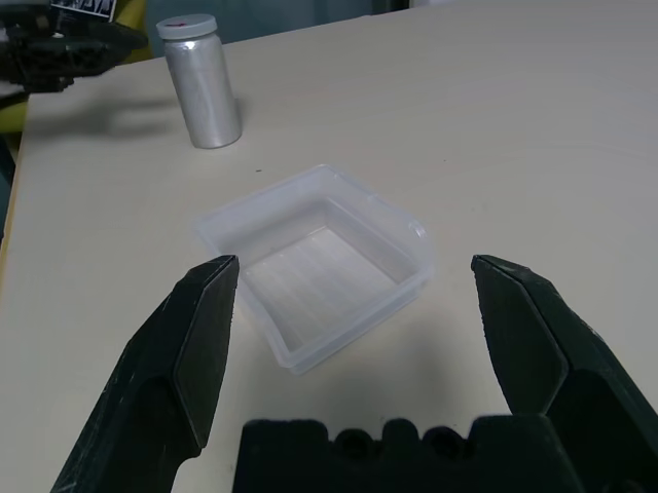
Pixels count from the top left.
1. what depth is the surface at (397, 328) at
Approx. 21.5cm.
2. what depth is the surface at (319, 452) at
Approx. 5.8cm.
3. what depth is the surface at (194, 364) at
Approx. 8.4cm.
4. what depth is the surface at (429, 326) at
Approx. 21.4cm.
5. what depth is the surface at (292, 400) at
Approx. 19.0cm.
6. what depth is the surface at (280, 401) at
Approx. 19.0cm.
